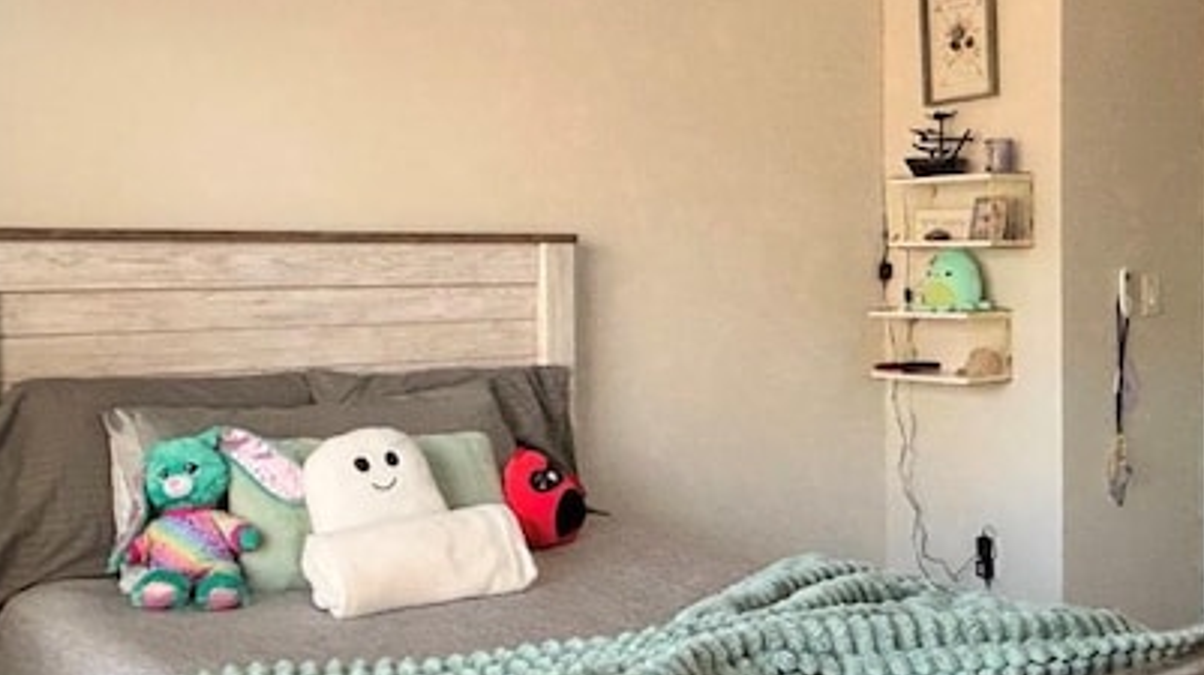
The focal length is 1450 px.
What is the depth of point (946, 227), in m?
4.230
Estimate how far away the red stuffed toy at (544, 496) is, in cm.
299.4
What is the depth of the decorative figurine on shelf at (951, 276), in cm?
417.2
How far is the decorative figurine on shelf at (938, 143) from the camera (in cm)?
427.0
